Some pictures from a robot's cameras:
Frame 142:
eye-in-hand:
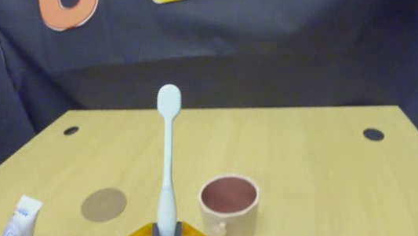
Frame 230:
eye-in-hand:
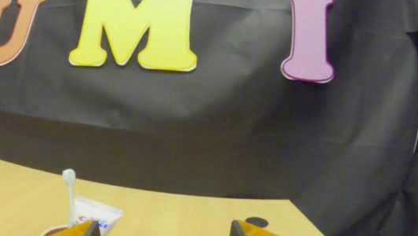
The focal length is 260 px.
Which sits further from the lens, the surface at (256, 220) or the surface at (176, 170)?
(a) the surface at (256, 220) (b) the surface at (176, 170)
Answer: (b)
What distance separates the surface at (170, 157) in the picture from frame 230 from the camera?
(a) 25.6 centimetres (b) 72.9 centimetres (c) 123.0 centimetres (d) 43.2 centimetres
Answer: (b)
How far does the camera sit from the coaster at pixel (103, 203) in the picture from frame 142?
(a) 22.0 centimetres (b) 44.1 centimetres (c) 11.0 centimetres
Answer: (b)
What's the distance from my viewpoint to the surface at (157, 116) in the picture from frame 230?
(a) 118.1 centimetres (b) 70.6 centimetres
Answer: (b)
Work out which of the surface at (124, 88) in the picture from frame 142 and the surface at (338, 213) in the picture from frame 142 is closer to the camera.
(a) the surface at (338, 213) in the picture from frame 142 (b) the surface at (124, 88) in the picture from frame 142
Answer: (a)
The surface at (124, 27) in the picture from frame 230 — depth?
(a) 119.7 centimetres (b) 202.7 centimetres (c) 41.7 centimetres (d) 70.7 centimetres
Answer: (d)
